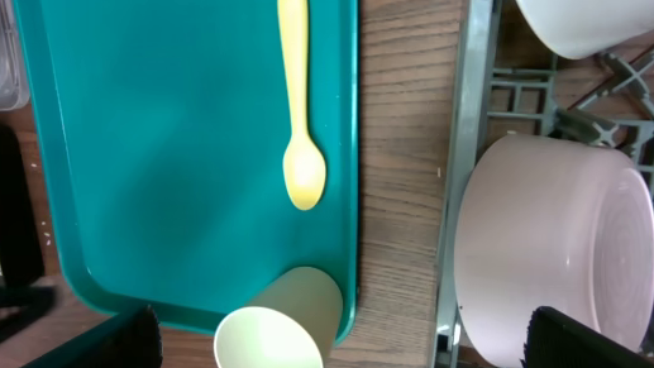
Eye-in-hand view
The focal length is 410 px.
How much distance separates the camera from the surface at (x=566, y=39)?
about 15.7 centimeters
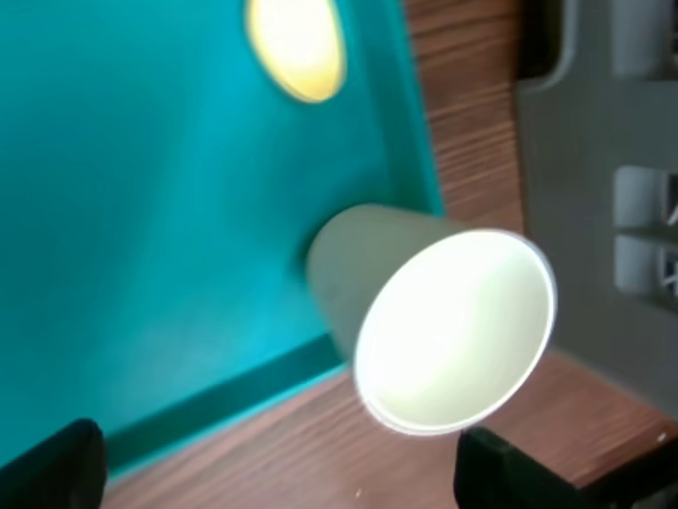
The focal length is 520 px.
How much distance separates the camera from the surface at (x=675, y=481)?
about 37.4 centimeters
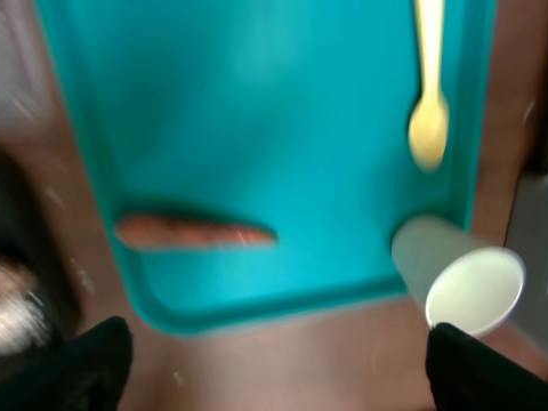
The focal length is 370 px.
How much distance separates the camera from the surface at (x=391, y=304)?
about 37.1 centimeters
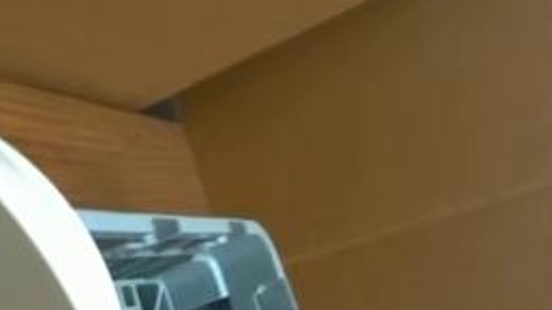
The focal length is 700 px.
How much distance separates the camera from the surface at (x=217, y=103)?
about 68.5 centimeters
